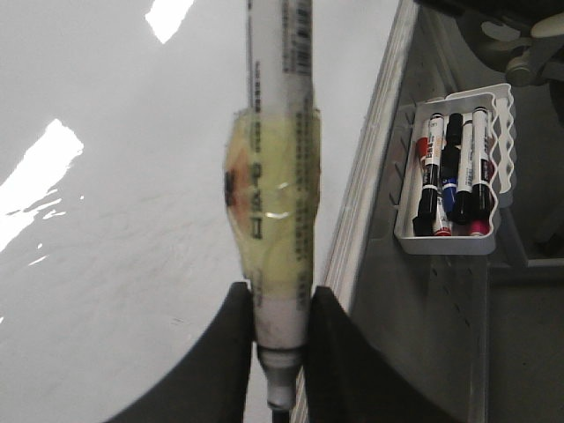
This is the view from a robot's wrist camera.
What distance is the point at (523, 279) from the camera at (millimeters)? 1051 mm.
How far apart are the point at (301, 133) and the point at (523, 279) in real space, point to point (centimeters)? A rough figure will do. 113 cm.
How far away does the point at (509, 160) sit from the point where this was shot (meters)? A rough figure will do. 0.50 m.
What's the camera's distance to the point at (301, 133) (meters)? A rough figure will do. 0.10 m.
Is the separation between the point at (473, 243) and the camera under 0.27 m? Nope.
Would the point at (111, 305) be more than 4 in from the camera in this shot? Yep.
